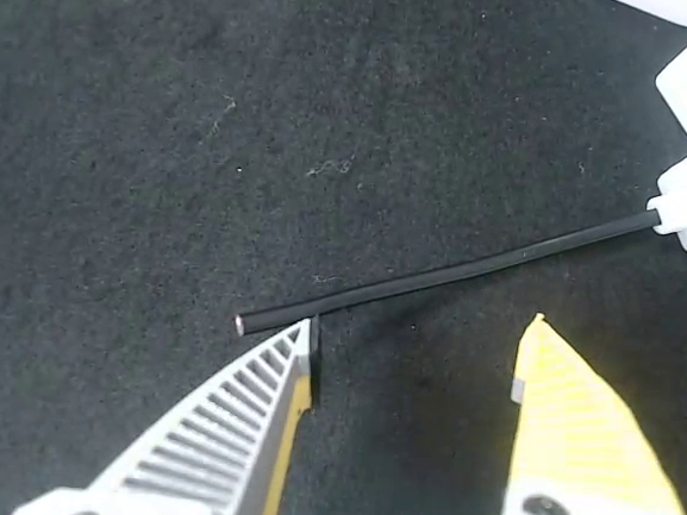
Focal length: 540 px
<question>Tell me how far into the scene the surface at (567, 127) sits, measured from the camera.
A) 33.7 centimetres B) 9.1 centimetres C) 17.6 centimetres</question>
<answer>C</answer>
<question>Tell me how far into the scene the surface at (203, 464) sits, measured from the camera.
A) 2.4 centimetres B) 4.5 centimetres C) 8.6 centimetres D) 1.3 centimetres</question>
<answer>C</answer>
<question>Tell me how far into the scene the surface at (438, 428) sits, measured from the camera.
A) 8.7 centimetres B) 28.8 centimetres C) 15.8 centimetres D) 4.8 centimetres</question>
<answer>C</answer>
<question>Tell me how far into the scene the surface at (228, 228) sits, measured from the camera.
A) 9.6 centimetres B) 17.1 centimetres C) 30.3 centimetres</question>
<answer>B</answer>
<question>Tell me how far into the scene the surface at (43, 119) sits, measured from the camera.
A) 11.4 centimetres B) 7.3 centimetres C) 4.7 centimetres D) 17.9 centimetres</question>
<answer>D</answer>
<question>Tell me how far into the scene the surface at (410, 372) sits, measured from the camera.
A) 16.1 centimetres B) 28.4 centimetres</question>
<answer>A</answer>
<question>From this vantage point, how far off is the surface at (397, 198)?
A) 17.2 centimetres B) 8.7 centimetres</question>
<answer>A</answer>
